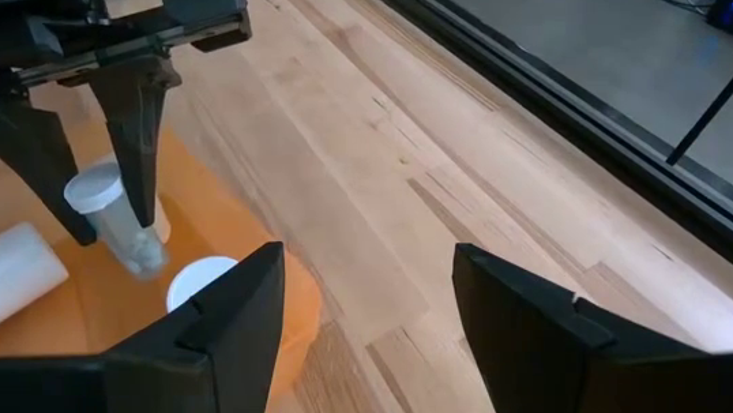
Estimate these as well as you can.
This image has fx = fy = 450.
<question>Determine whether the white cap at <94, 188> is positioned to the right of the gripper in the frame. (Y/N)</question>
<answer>N.</answer>
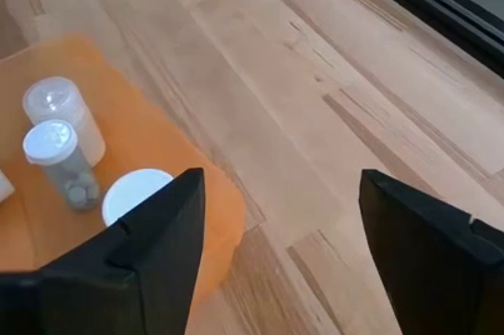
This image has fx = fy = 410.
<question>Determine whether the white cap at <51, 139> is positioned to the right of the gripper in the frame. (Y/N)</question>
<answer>N.</answer>
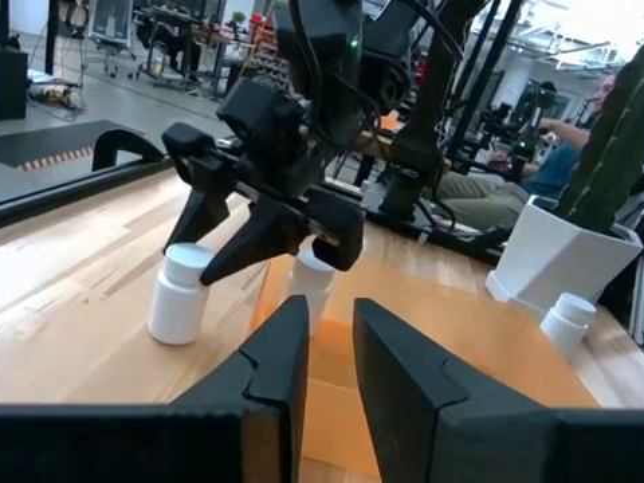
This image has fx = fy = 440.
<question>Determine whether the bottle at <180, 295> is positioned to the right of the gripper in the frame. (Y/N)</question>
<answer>N.</answer>
